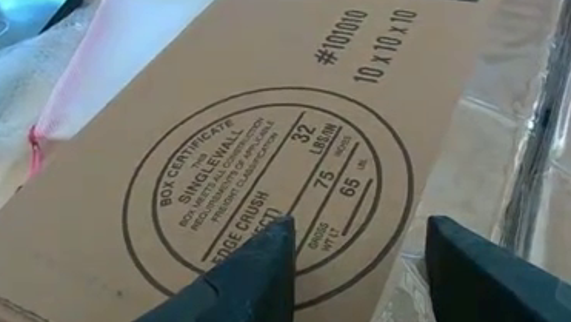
Give the depth of the spot at pixel 287,153 relative to the camera. Roughly 14.4 centimetres.
So how far away from us is the spot at pixel 77,39 in this picture? Roughly 69.3 centimetres.
What distance separates the spot at pixel 334,205 from the camera? Roughly 13.0 centimetres.
Give me the depth of the spot at pixel 516,105. Roughly 14.8 centimetres.
